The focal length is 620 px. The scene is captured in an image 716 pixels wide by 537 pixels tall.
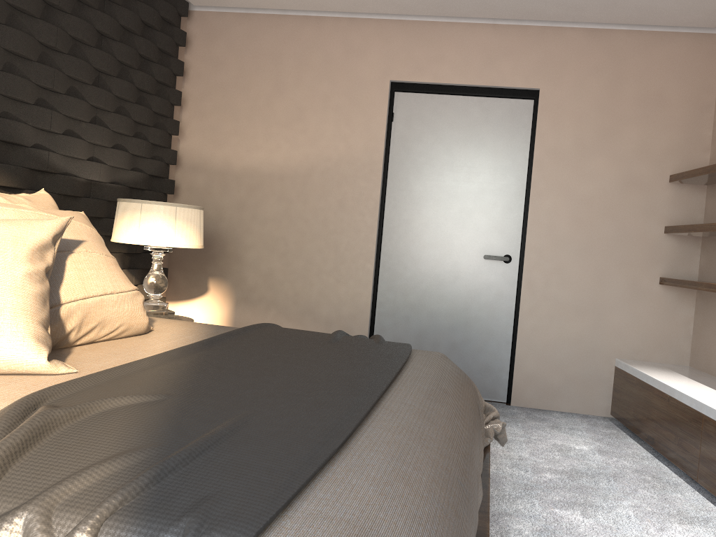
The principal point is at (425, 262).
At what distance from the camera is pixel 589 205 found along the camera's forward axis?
13.1 ft

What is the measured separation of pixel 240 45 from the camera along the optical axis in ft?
14.0

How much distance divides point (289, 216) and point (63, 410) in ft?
10.5

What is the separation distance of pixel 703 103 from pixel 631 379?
1.80 metres

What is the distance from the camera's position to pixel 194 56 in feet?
14.1

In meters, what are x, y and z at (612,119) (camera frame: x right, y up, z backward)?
(1.21, 0.92, -3.97)

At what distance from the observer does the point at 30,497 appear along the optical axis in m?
0.89

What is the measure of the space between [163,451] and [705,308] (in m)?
3.51

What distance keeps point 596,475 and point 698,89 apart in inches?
98.5

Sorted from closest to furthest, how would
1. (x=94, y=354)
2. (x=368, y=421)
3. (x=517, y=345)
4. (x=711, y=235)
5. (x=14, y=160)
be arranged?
(x=368, y=421), (x=94, y=354), (x=14, y=160), (x=711, y=235), (x=517, y=345)

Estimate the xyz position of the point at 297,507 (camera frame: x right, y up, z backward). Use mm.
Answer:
(-200, -381, -956)

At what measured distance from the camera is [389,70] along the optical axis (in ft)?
13.6

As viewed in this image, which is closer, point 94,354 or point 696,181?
point 94,354

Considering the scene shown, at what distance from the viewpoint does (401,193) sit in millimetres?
4197

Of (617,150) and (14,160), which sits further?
(617,150)

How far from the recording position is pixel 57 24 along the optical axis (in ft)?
9.87

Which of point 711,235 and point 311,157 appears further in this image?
point 311,157

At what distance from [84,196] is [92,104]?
0.50 meters

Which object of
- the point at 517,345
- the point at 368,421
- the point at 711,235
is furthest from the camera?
the point at 517,345

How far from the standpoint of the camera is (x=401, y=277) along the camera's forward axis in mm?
4202

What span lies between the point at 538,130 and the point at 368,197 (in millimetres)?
1212

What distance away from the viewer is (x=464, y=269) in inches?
163

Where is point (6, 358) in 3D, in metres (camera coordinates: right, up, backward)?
(-0.93, -0.21, -1.36)
